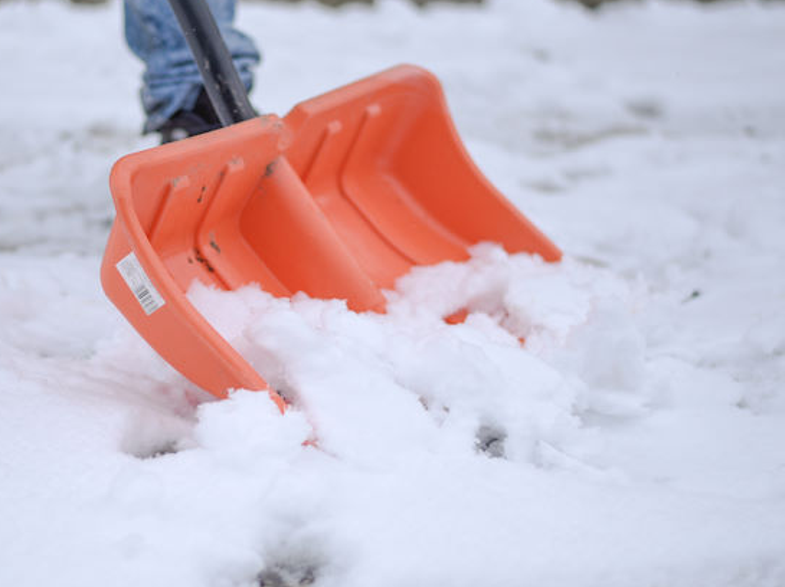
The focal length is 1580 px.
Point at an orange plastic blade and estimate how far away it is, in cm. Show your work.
Location: (300, 213)
Opposite edges: (101, 278), (468, 157)
Size in pixels = sqrt((468 - 101)^2 + (278 - 157)^2) = 386 px
Physical size ≈ 38.7 cm
Distance = focal length * physical size / size in pixels = 1580 * 38.7 / 386 = 158.4 cm
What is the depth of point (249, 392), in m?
1.367
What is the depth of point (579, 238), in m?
1.913
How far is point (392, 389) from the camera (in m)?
1.398
